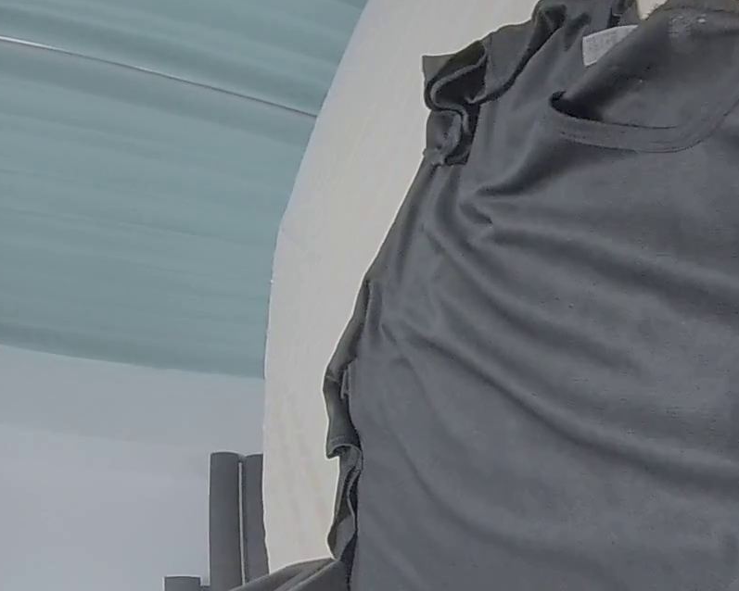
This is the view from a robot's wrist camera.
Estimate depth: the surface at [376, 331]. I need it in inches. 19.6 in
What's the camera's distance to the surface at [600, 8]? I need it in inches. 8.9 in
Is the surface at [634, 70] nearer to the camera than the surface at [214, 268], or the other way round? the surface at [634, 70]
Tell me if the surface at [261, 134] is nearer to the camera than 40 in. nope
Estimate the distance from the camera to the surface at [362, 3]. I need it in inches. 60.0 in
How much distance separates the camera from the surface at [344, 95]? I need it in inches. 42.7 in
how far between the surface at [214, 268] and the surface at [634, 70]
I need it in inches. 90.5 in
